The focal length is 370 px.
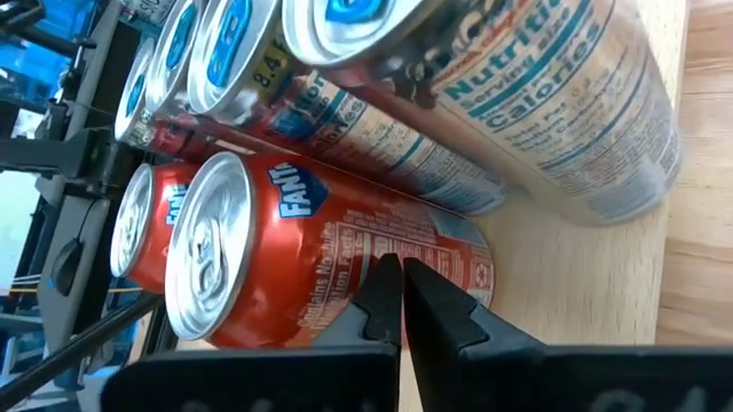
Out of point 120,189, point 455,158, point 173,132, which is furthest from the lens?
point 120,189

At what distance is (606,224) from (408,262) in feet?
0.303

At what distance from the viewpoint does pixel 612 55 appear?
2.73 inches

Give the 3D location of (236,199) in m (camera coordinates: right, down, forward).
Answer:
(-0.038, -0.002, 0.103)

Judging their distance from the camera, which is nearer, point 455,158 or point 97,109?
point 455,158

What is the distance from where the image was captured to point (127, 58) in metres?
0.809

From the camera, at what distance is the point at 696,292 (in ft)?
0.509

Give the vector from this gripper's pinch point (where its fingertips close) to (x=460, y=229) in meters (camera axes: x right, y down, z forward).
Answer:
(0.026, -0.009, 0.046)

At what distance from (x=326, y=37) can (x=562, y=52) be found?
0.130 feet

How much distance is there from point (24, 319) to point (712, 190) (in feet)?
10.754

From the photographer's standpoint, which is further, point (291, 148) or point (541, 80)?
point (291, 148)

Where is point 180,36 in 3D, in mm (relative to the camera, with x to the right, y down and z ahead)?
(-73, -64, 138)

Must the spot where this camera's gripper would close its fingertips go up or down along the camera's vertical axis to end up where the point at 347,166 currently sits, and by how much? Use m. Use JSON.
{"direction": "up", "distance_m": 0.032}

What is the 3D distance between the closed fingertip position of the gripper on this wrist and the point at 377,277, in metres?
0.024

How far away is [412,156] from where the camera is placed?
0.124m

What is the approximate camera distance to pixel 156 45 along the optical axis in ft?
0.539

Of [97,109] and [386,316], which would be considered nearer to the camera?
[386,316]

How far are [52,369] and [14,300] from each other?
295.4 centimetres

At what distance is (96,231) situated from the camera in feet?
2.599

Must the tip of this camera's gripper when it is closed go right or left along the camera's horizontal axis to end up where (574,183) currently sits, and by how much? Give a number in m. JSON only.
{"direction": "right", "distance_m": 0.046}

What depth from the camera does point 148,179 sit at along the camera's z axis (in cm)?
16.7

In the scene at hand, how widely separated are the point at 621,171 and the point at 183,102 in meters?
0.140

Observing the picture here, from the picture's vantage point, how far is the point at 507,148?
82 millimetres

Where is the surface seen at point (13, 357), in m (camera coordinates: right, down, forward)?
(-2.405, 1.013, 2.455)

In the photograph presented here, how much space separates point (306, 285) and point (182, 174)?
10.5cm

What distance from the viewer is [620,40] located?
7.0 centimetres

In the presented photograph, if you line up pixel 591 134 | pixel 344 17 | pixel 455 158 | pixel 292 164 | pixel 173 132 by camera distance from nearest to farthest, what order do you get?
pixel 344 17, pixel 591 134, pixel 292 164, pixel 455 158, pixel 173 132
